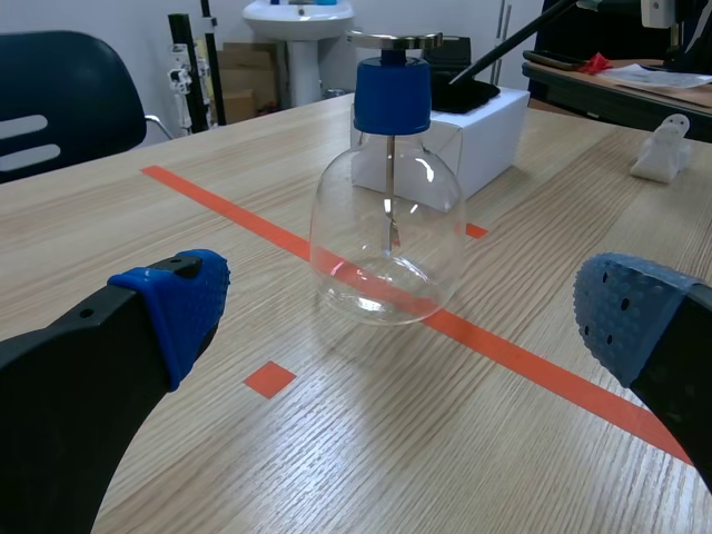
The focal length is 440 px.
<question>How far is pixel [377, 116] from the flask located at [388, 221] (inches)?</question>
<answer>2.0in</answer>
<question>From where this photo was taken, how far away is the flask located at [388, 221] (inches)?</question>
<answer>8.5in</answer>
<question>Pixel [257, 343]: less than 15in from camera? (Y/N)</question>
<answer>Y</answer>
<question>Depth estimate for pixel [245, 95], please. In inches, please.</question>
<answer>90.3in</answer>
<question>How far does the camera sit from pixel [269, 80] (inches)?</question>
<answer>96.0in</answer>
